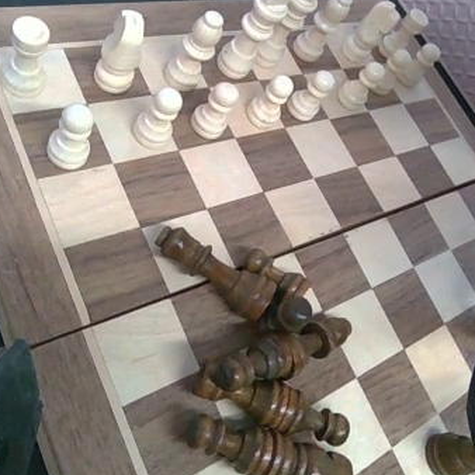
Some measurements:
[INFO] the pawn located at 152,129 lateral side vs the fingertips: Left.
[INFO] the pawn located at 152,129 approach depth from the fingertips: 144 millimeters.
